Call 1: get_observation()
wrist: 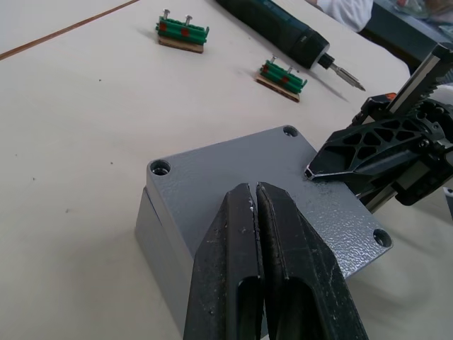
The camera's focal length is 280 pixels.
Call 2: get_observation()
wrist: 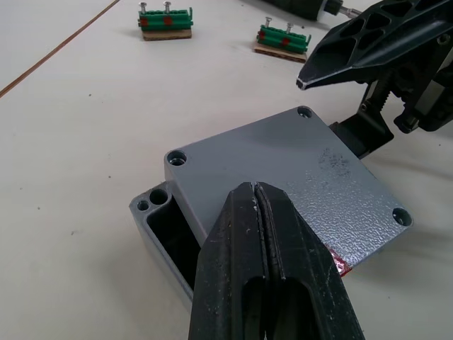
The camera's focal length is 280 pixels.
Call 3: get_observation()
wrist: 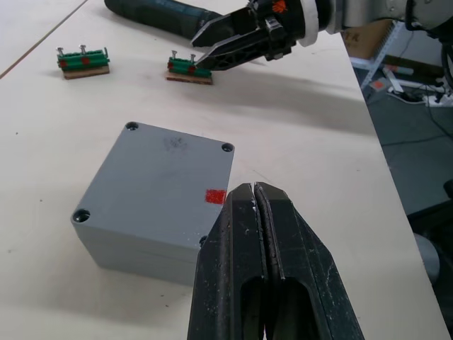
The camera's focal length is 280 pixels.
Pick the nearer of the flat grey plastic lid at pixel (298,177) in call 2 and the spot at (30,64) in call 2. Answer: flat grey plastic lid at pixel (298,177) in call 2
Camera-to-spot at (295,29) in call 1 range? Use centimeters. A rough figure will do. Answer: 32
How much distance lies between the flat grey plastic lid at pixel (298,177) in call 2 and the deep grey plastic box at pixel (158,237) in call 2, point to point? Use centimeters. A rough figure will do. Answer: 6
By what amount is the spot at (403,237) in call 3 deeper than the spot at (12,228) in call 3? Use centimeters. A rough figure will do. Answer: 5
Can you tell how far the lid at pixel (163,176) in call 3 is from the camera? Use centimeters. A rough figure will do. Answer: 15
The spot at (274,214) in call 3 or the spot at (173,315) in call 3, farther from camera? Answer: spot at (173,315) in call 3
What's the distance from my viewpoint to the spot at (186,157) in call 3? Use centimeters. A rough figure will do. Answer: 16
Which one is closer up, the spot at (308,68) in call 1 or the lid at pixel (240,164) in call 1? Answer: lid at pixel (240,164) in call 1
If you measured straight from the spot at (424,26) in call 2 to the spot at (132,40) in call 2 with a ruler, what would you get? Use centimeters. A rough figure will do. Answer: 21
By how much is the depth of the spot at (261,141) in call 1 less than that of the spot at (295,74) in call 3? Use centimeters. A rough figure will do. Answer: 23
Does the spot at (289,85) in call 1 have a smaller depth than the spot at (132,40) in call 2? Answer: No.
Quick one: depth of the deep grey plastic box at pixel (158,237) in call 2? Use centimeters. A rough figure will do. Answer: 11
